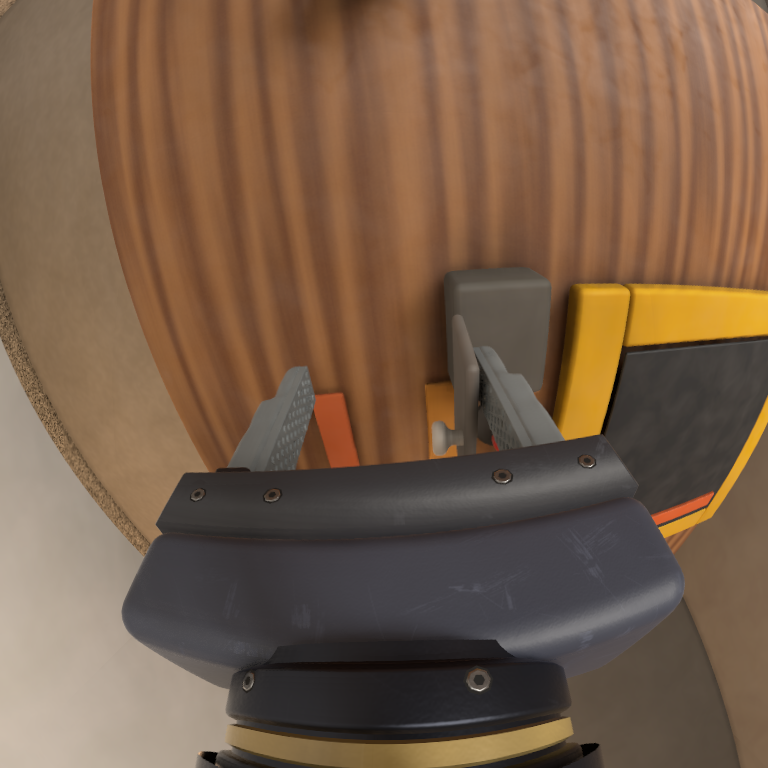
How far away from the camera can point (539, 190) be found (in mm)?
209

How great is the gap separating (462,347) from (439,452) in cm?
4.7

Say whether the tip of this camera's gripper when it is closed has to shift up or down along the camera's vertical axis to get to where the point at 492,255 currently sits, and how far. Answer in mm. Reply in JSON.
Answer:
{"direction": "up", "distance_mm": 91}

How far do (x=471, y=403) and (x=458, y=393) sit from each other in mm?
32

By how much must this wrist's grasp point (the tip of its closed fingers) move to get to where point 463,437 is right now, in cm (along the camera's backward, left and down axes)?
(1.4, -3.2, 2.8)

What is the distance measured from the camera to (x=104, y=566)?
0.423 m

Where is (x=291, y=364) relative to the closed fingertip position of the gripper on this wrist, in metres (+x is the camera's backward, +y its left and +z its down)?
(-0.121, 0.082, -0.012)

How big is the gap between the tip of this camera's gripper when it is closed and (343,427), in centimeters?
16.0

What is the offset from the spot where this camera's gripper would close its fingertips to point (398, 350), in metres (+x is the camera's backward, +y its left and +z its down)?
(-0.115, -0.008, -0.023)

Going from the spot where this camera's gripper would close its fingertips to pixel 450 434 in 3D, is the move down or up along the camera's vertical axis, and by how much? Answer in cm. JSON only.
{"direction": "down", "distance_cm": 2.7}

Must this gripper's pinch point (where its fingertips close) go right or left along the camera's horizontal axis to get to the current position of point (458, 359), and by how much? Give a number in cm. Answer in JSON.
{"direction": "right", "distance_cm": 3.1}

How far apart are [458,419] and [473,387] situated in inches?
1.88

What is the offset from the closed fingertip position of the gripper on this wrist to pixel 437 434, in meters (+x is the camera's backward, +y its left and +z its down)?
(0.015, -0.020, 0.026)

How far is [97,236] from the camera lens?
2.712 feet

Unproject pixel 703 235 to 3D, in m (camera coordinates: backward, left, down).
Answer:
(-0.209, -0.308, -0.143)

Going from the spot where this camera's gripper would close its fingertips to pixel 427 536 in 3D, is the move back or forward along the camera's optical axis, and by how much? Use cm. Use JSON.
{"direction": "back", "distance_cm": 10.5}

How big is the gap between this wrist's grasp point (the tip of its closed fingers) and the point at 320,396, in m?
0.145

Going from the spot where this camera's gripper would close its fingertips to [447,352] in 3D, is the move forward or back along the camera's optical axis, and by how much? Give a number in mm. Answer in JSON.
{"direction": "forward", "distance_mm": 109}

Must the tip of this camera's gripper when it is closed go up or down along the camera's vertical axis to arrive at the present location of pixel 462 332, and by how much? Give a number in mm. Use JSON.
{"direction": "up", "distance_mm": 19}

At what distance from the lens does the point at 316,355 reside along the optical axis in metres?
0.281
